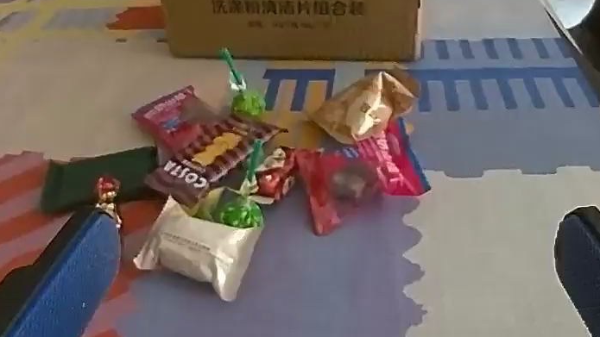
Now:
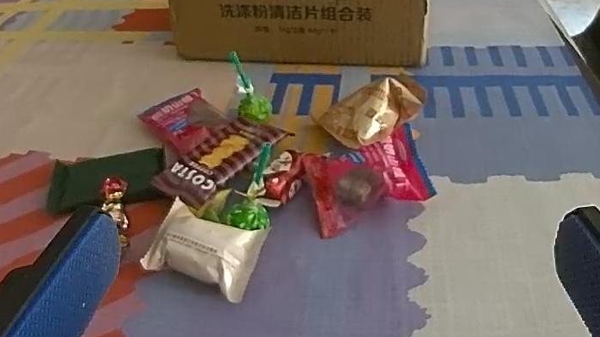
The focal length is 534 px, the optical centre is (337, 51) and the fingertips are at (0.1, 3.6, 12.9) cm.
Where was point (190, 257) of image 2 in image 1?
[183, 255]
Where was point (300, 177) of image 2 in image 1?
[294, 173]
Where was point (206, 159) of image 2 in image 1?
[199, 157]
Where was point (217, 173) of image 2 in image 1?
[211, 171]
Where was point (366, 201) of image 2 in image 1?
[360, 196]
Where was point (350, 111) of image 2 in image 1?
[343, 106]
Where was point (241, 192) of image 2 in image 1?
[234, 190]
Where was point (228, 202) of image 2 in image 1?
[221, 199]
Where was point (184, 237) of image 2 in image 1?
[177, 235]
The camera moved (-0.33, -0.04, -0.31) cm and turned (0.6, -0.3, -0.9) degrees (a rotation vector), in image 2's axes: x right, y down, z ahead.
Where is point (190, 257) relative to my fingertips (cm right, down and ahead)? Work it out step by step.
In image 1: (183, 255)
Lens distortion: too large to triangulate
Estimated depth ≈ 26.4 cm
Right of the camera ≈ -7.9 cm
Down from the camera ≈ 11.1 cm
From the fingertips = (right, down, depth) − fingertips = (-7.9, 11.1, 26.4) − (0.1, 3.6, 12.9) = (-8.0, 7.5, 13.5) cm
Is that point where the fingertips would close? no
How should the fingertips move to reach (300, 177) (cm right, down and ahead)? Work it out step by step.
In image 1: (294, 173)
Lens distortion: small
Without the rotation = (294, 173) rotated by (-0.6, 0.3, 0.9) degrees = (295, 178)
Disparity in x = 295 − 300 = -5 px, too small to triangulate
Estimated depth ≈ 33.4 cm
Right of the camera = (x − centre x) × depth / focal length = (300 − 337) × 33.4 / 534 = -2.3 cm
Down from the camera = (y − centre y) × depth / focal length = (177 − 51) × 33.4 / 534 = 7.9 cm
From the fingertips = (right, down, depth) − fingertips = (-2.3, 7.9, 33.4) − (0.1, 3.6, 12.9) = (-2.4, 4.3, 20.5) cm
Is that point where the fingertips would close? no
